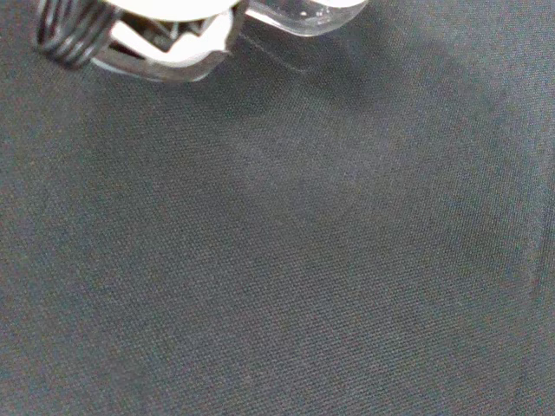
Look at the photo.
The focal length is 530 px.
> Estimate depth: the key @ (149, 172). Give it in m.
can't see any key
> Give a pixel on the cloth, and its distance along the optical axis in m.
(277, 259), 0.130 metres
